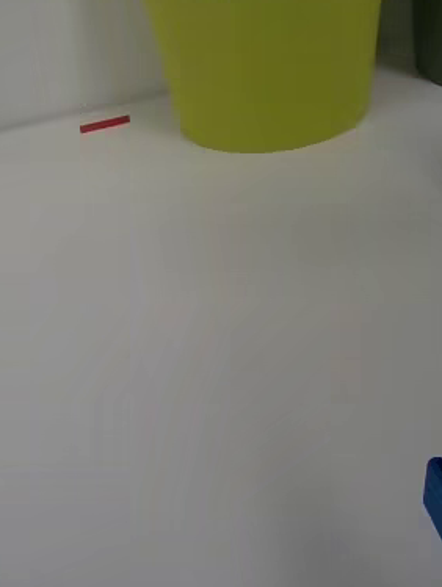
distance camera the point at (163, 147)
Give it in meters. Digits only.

0.489

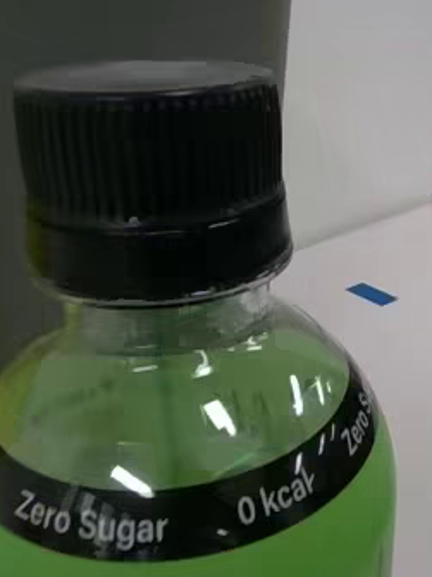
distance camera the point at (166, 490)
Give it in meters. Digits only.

0.076

